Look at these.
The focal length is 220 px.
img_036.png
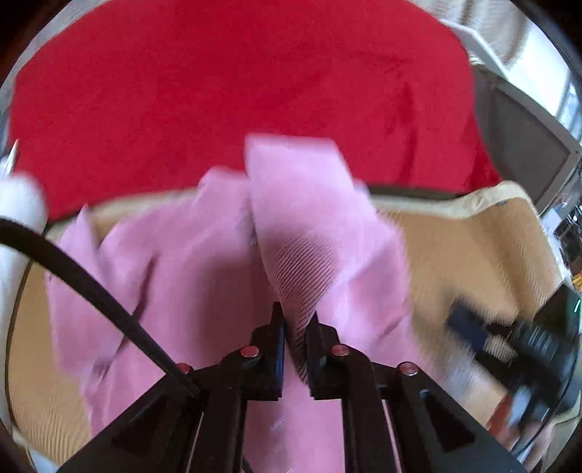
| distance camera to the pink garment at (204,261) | 23.6 cm |
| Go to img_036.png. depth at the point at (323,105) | 31.0 cm |
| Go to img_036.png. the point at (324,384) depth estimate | 6.8 cm |
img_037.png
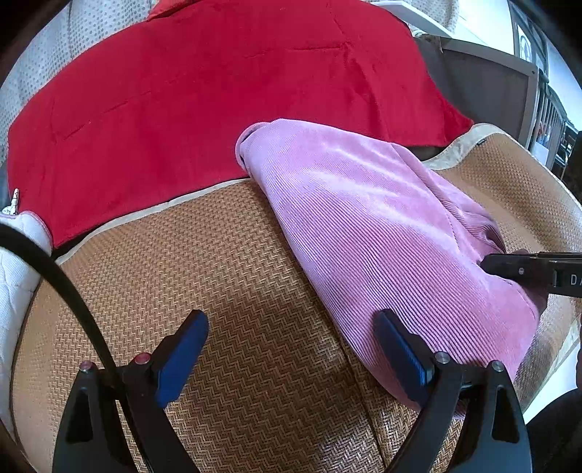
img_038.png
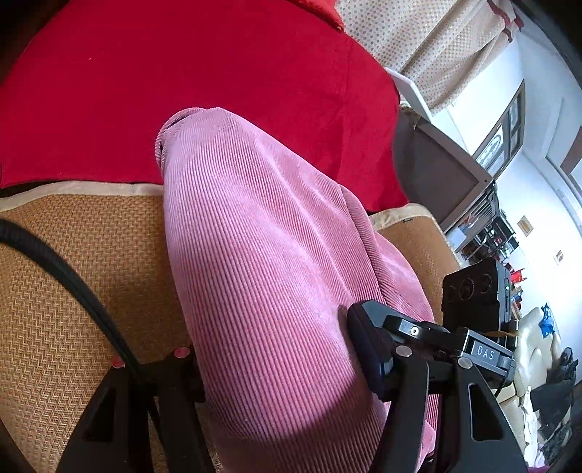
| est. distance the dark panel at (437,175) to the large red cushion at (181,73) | 105.8 cm |
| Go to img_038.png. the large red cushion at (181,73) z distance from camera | 27.7 cm |
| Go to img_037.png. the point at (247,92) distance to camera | 35.0 cm |
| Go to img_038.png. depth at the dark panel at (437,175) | 84.3 cm |
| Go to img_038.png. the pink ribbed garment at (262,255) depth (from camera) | 9.0 cm |
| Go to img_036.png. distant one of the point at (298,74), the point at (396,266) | The point at (298,74) |
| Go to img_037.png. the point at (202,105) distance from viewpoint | 34.1 cm |
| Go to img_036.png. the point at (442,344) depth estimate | 25.6 cm |
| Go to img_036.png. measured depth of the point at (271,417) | 16.7 cm |
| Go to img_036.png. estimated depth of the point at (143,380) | 15.6 cm |
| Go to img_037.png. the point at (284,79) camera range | 35.5 cm |
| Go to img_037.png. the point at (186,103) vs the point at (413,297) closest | The point at (413,297) |
